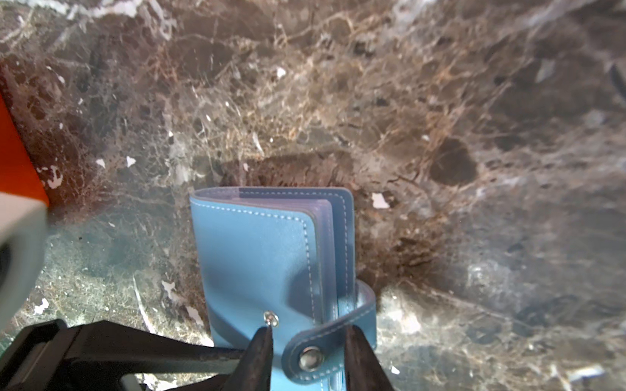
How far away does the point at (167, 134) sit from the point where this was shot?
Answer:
Its depth is about 14.0 centimeters.
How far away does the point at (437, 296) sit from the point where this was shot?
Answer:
Its depth is about 11.1 centimeters.
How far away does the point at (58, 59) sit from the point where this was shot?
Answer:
Its depth is about 15.6 centimeters.
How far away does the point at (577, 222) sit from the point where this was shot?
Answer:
Its depth is about 9.0 centimeters.
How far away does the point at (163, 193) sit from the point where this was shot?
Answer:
Its depth is about 15.1 centimeters.
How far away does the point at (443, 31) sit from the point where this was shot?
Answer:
Its depth is about 9.0 centimeters.
